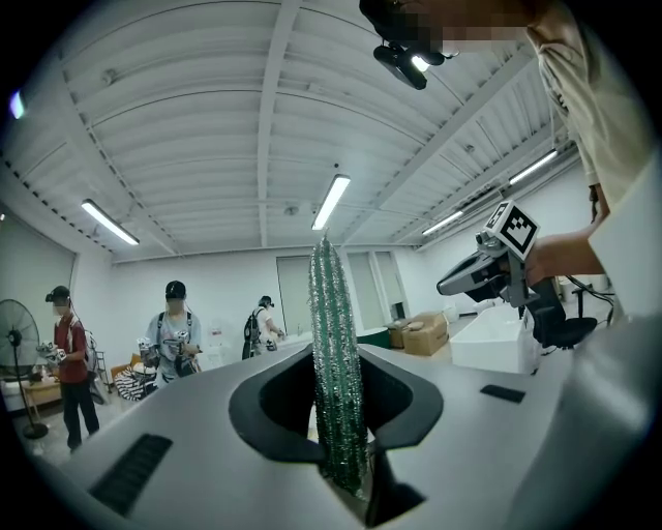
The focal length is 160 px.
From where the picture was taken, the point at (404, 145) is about 1.56 m away.
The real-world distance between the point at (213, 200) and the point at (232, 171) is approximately 0.61 m.
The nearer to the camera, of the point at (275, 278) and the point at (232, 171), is the point at (232, 171).
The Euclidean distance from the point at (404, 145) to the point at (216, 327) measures 4.01 m.
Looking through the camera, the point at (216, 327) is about 2.30 m away.
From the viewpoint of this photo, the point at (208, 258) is 2.81 m away.
